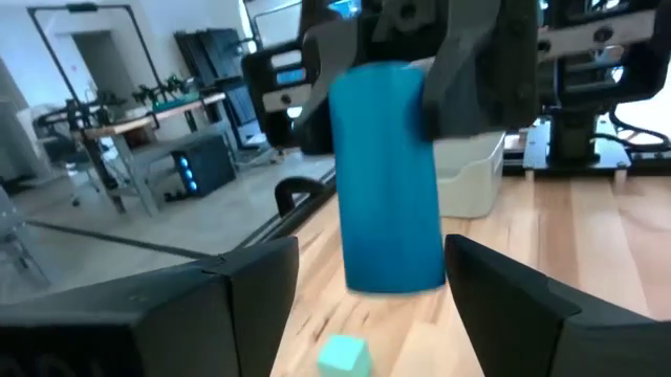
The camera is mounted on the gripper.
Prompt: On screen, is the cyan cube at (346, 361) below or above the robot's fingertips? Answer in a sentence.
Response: In the picture, the cyan cube at (346, 361) is below the robot's fingertips.

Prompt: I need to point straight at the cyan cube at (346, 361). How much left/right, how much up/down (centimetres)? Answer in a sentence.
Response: I'd say 0.5 centimetres left and 15.1 centimetres down.

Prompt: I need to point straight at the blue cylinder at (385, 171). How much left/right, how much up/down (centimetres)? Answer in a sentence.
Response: I'd say 0.3 centimetres right and 2.9 centimetres up.

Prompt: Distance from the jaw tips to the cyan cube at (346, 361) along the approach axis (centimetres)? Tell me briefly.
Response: About 9.9 centimetres.

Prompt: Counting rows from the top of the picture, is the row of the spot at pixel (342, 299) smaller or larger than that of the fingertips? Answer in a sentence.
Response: The row number is larger for the spot at pixel (342, 299).

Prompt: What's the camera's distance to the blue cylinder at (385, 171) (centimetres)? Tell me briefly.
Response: 9.3 centimetres or so.

